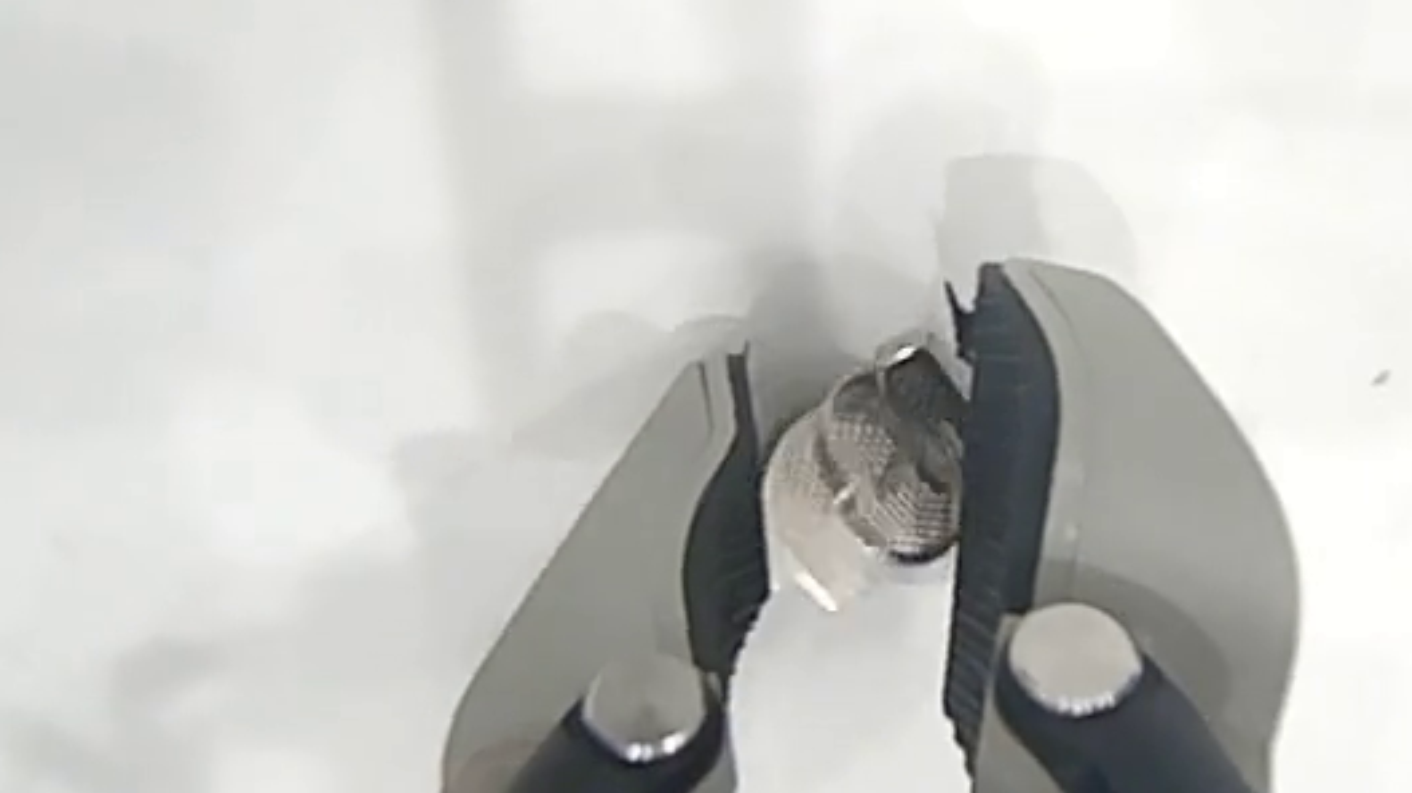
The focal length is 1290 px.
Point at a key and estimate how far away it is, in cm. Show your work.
Position in the image: (861, 502)
Edge pixels: (829, 394), (914, 567)
Span in pixels = √((914 − 829)² + (567 − 394)²) = 193 px
True span ≈ 1.9 cm
Distance = focal length × true span / span in pixels = 1290 × 1.9 / 193 = 12.7 cm
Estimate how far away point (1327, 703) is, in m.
0.17
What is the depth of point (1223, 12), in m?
0.12
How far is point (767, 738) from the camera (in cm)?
16.1
